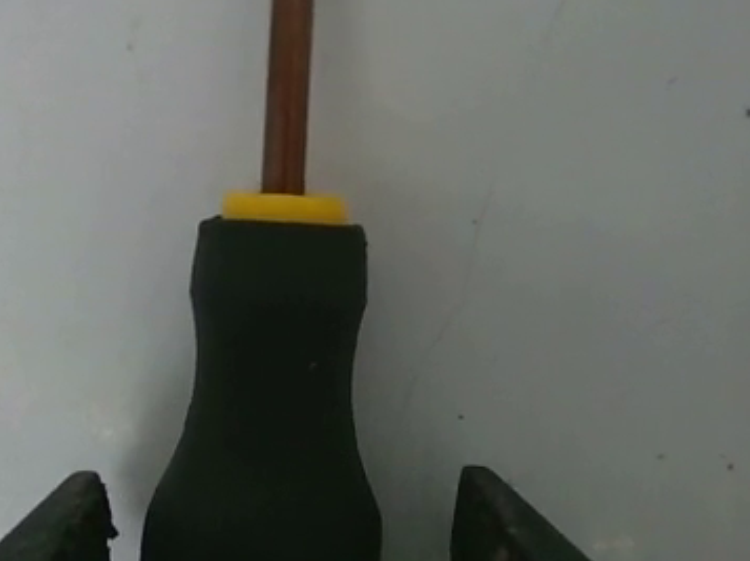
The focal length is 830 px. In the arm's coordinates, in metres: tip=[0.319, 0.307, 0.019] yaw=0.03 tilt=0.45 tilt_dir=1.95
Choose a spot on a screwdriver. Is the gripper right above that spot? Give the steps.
Screwdriver: at (263, 520)
Going straight down, the gripper lands at: (281, 515)
Gap right in the image ≈ 0.001 m
Gap up in the image ≈ 0.005 m
Image right, in the arm's axes = (cos(yaw), sin(yaw)) = (cos(0.03), sin(0.03)) = (1.000, 0.030)
Image up, in the arm's axes = (-sin(yaw), cos(yaw)) = (-0.030, 1.000)
Move = gap right * image right + gap up * image up = 0.001 * (1.000, 0.030) + 0.005 * (-0.030, 1.000) = (0.001, 0.005) m
Goal = tip + move = (0.319, 0.307) + (0.001, 0.005) = (0.320, 0.312) m
Length of the move = sqrt(0.001^2 + 0.005^2) = 0.005 m
Lined up (within 0.02 m)? 0.005 < 0.02, so yes
